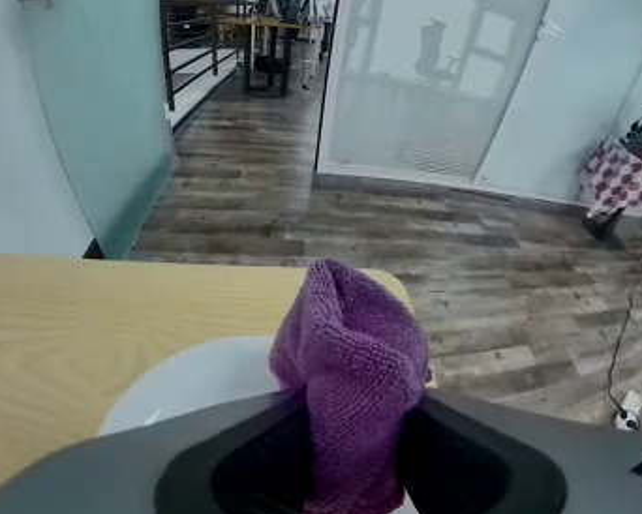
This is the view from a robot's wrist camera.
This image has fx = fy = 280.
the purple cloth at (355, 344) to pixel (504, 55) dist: 192 cm.
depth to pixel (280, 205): 146 cm.
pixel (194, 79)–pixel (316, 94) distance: 133 cm.
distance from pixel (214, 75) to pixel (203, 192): 238 cm.
